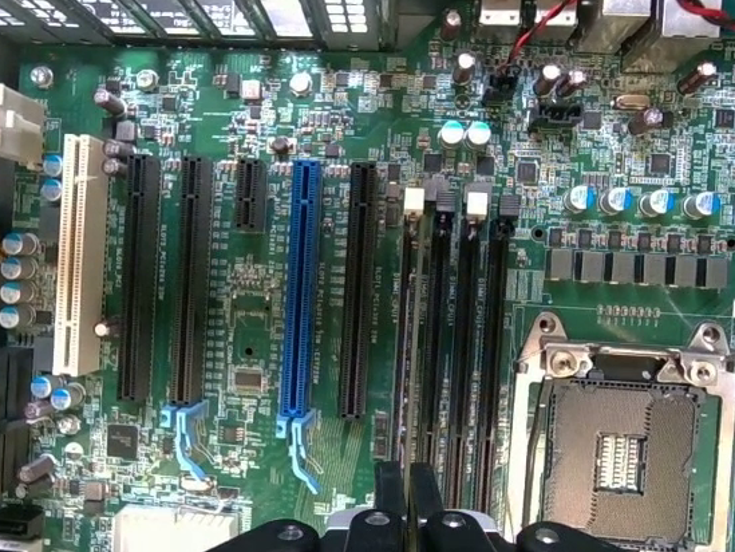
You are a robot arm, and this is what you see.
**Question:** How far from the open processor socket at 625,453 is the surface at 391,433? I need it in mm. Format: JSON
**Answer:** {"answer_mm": 83}

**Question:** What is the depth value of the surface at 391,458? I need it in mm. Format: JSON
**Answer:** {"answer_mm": 191}

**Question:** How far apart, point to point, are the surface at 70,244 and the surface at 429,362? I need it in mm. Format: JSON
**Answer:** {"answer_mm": 134}

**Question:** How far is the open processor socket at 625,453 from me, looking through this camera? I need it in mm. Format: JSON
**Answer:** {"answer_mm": 186}

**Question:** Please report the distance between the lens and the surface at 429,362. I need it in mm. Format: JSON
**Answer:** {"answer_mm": 189}

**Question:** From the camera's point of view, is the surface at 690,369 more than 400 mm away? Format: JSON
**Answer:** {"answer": false}

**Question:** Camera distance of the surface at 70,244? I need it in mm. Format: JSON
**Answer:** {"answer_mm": 184}

